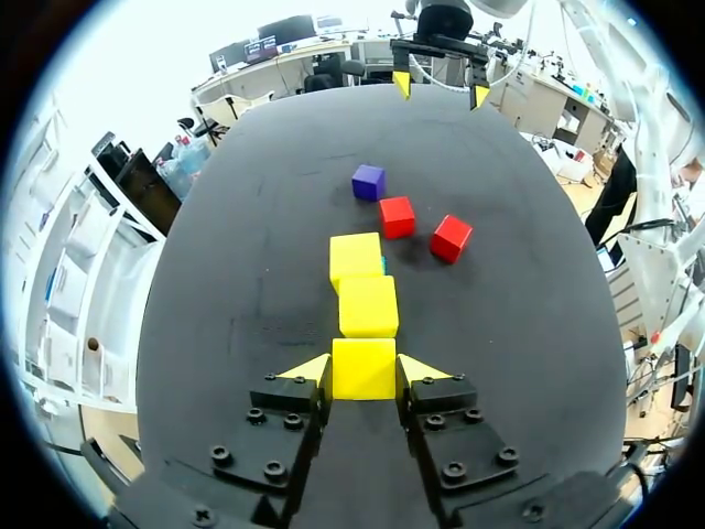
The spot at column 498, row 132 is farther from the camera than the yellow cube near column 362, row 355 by 24 centimeters.
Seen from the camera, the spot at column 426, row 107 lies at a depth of 40 centimeters.
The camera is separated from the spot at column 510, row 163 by 30 centimeters.
